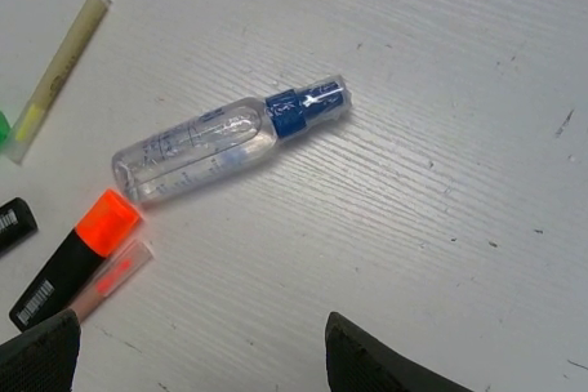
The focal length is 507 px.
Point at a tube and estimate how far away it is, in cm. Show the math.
Position in the image: (228, 139)
Opposite edges: (119, 186), (347, 90)
Apparent size = sqrt((347 - 119)^2 + (186 - 90)^2) = 247 px
Physical size: about 13.1 cm
Distance = focal length * physical size / apparent size = 507 * 13.1 / 247 = 26.9 cm
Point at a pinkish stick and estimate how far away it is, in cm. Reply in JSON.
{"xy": [112, 274], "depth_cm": 30.3}
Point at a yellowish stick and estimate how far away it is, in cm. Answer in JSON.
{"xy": [61, 72], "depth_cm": 31.4}
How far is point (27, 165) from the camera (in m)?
0.326
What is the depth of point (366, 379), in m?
0.106
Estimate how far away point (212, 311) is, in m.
0.295
